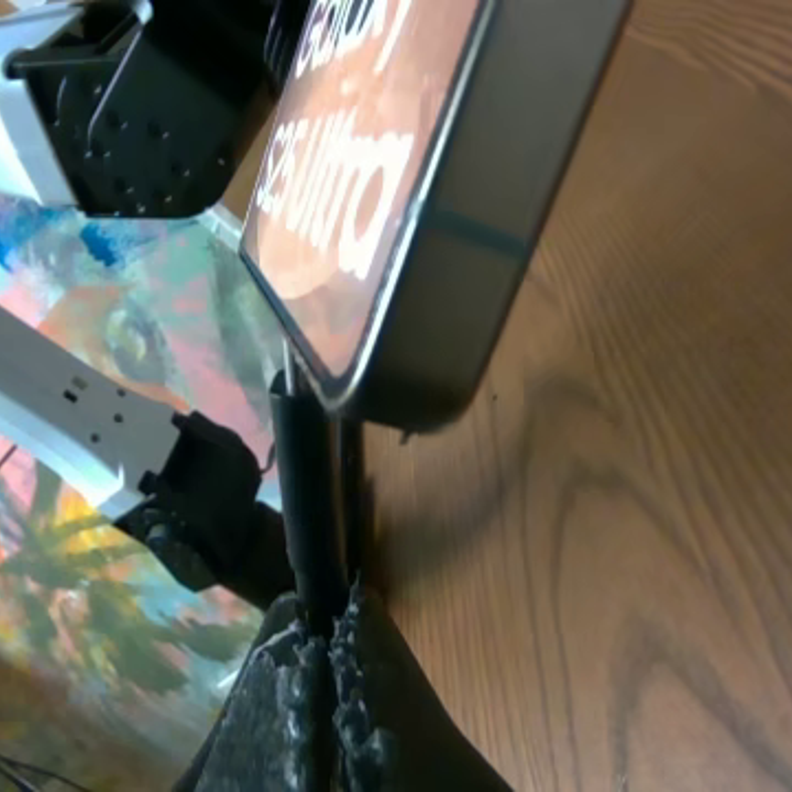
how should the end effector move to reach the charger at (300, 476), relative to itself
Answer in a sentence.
The hand-frame displacement from the fingertips to the charger at (300, 476) is 1 mm to the left, 25 mm up and 5 mm forward.
